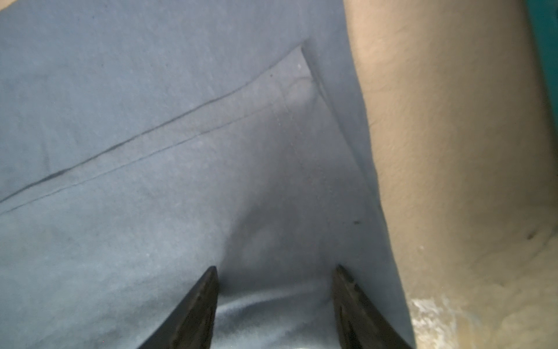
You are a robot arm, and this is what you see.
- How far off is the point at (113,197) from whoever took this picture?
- 0.112 m
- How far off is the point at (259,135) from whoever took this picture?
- 0.102 m
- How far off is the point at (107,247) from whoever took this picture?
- 0.111 m
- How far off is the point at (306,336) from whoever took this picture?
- 0.100 m
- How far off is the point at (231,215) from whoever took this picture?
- 0.106 m
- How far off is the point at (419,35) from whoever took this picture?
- 0.090 m
